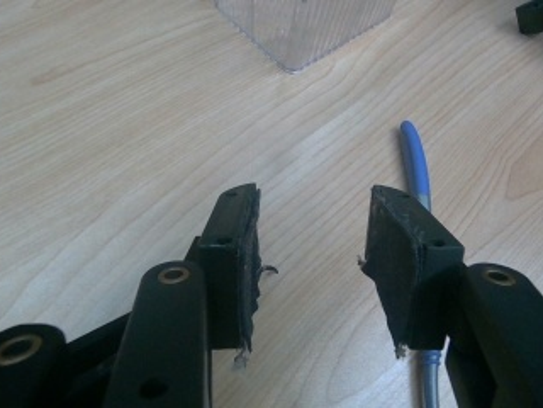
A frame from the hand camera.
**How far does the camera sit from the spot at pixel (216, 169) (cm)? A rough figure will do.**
About 19 cm.

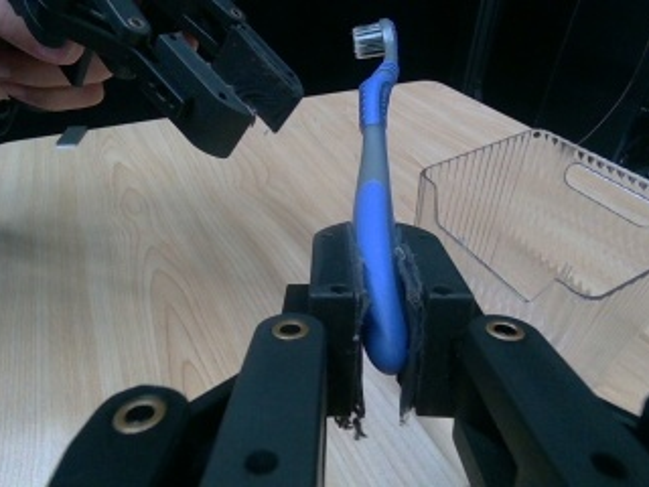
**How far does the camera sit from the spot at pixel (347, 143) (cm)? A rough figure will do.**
About 50 cm.

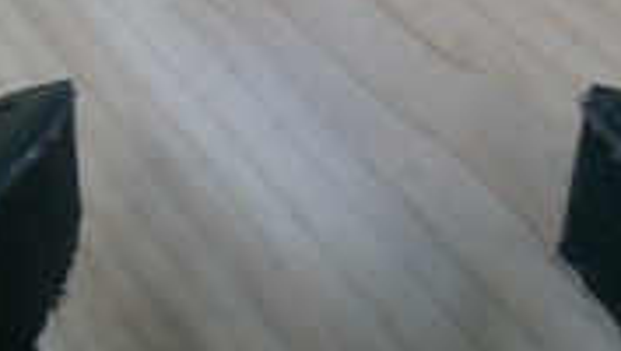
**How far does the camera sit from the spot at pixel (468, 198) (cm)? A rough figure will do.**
About 13 cm.

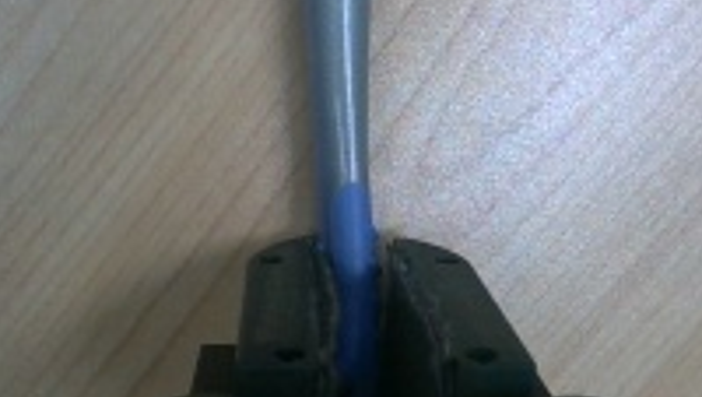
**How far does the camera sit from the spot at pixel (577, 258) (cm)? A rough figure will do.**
About 11 cm.

